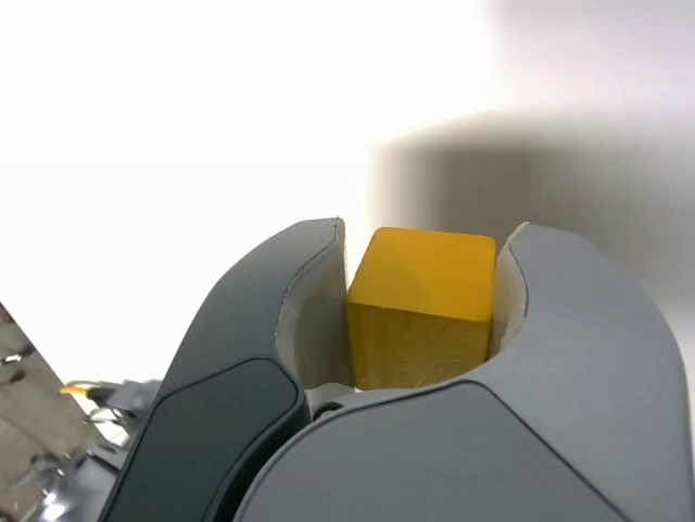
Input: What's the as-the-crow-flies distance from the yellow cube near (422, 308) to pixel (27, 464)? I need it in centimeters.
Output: Just about 423.6 cm.
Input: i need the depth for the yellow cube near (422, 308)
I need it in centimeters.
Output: Roughly 10.7 cm.
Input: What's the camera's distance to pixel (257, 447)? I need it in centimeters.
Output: Close to 6.3 cm.
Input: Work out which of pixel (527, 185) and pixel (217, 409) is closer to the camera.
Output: Pixel (217, 409), by the look of it.
